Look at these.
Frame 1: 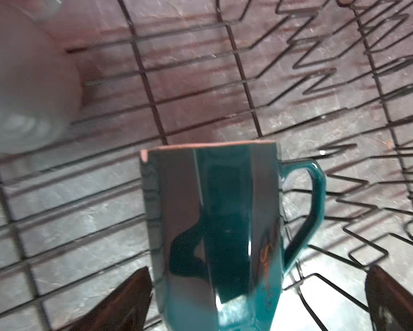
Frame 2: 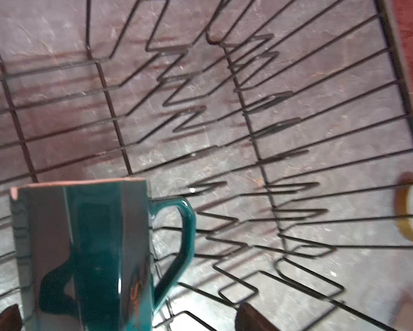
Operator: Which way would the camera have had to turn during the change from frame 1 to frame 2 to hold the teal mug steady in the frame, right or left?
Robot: Left.
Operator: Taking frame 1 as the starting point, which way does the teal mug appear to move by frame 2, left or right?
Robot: Left.
